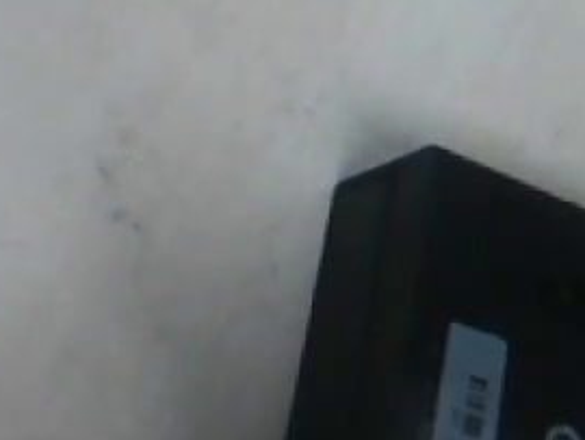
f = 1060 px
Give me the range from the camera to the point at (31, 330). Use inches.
5.0 inches

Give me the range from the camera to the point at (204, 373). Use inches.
5.4 inches

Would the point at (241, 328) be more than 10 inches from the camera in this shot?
no

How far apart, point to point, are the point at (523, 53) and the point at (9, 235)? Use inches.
3.5 inches

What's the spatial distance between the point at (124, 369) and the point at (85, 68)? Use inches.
1.5 inches

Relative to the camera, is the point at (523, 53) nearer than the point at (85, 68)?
no

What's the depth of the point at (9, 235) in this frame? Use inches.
5.0 inches

